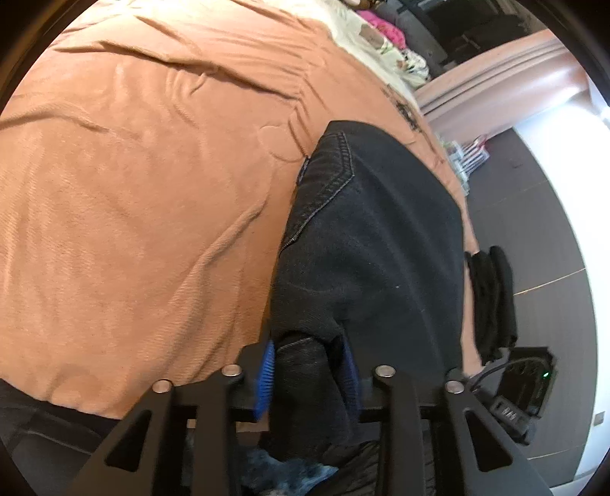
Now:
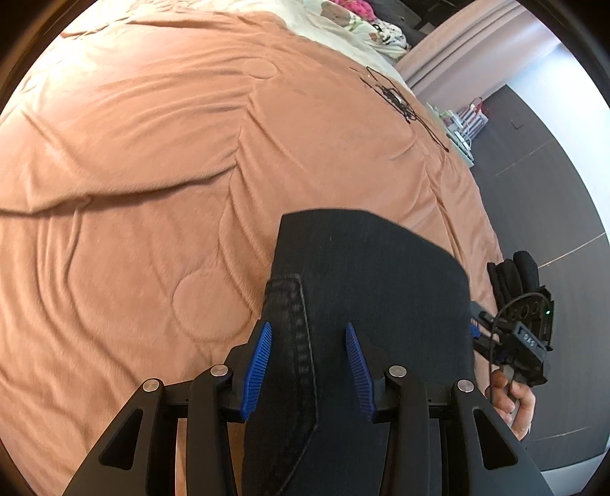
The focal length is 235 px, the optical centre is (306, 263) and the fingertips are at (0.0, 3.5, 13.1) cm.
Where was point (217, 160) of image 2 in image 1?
[289, 91]
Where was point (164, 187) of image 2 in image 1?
[262, 87]
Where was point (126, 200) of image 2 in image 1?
[238, 83]
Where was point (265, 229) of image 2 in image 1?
[316, 129]
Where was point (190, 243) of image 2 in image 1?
[273, 115]
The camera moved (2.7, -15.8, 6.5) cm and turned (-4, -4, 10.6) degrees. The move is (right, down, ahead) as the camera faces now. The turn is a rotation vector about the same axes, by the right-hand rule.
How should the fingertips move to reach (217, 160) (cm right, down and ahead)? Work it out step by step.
Match in image 1: (289, 91)
Lens distortion: too large to triangulate
Depth ≈ 18.3 cm
Right of the camera ≈ -7.9 cm
Down from the camera ≈ -9.2 cm
Offset = (right, down, depth) − fingertips = (-7.9, -9.2, 18.3) − (0.0, 3.5, 13.1) = (-7.9, -12.7, 5.2) cm
Would the fingertips close on that exact spot? no
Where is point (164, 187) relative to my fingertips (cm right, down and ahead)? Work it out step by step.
Match in image 1: (262, 87)
Lens distortion: too large to triangulate
Depth ≈ 14.9 cm
Right of the camera ≈ -10.9 cm
Down from the camera ≈ -5.8 cm
Offset = (right, down, depth) − fingertips = (-10.9, -5.8, 14.9) − (0.0, 3.5, 13.1) = (-10.9, -9.3, 1.8) cm
Would the fingertips close on that exact spot? no
